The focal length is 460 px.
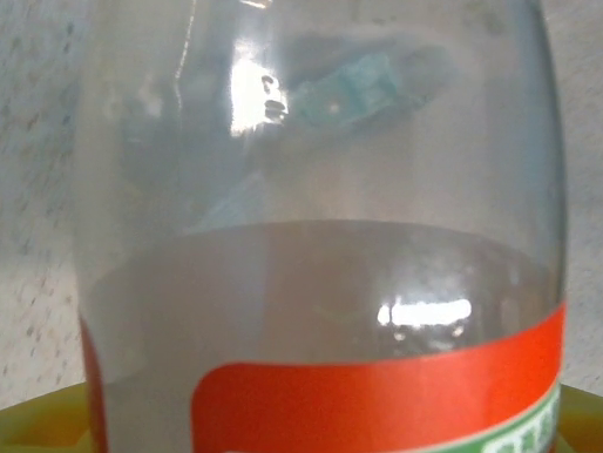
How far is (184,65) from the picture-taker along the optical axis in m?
0.266

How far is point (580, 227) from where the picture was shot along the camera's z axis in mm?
386

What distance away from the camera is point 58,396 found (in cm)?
7.4

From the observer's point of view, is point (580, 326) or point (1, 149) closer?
point (1, 149)

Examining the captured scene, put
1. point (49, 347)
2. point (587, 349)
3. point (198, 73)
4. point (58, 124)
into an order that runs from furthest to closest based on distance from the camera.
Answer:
point (587, 349)
point (198, 73)
point (58, 124)
point (49, 347)

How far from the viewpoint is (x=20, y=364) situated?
0.671 feet

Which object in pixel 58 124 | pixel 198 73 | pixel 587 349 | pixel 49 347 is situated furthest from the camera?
pixel 587 349

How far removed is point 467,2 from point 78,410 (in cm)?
43.7

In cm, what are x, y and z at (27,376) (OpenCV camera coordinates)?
(-12.0, 6.5, 20.4)

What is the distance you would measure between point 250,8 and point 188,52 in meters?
0.058

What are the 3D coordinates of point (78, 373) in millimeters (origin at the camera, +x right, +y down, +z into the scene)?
(-102, 67, 212)

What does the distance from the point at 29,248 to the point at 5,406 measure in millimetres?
68

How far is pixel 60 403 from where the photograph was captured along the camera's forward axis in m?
0.074

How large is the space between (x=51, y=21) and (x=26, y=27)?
0.012m

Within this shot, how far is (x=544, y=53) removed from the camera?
42.3 cm

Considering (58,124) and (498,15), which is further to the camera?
(498,15)

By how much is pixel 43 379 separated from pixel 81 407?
159 millimetres

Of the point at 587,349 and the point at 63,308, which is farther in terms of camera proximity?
the point at 587,349

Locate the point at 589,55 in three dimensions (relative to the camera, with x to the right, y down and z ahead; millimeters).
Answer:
(301, -178, 457)

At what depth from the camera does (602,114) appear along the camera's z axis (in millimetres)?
441

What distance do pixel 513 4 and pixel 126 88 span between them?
37.1cm

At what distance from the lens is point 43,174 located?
22.5 centimetres

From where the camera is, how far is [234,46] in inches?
11.12
